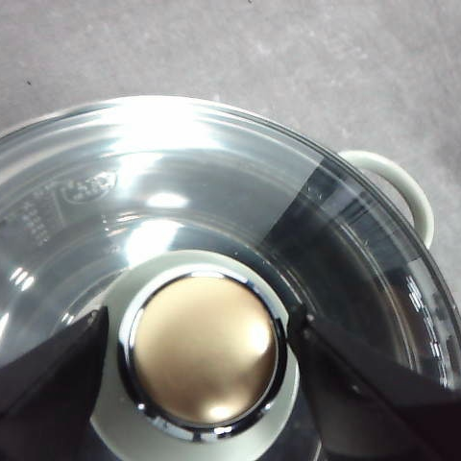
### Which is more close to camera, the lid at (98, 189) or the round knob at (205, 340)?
The round knob, by the look of it.

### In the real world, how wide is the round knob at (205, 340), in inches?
My estimate is 1.5in.

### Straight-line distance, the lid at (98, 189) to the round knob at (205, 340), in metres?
The distance is about 0.121m.

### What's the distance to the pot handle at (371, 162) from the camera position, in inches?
9.2in.

